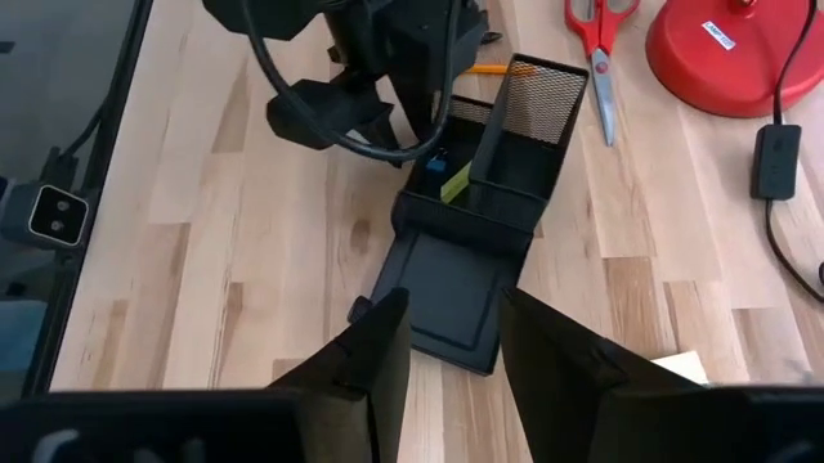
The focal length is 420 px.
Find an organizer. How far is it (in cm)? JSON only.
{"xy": [458, 250], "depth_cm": 34.7}
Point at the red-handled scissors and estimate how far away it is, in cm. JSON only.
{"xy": [596, 27], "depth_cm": 40.4}
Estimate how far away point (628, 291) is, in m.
0.33
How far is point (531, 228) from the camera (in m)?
0.29
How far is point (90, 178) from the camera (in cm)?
39.1
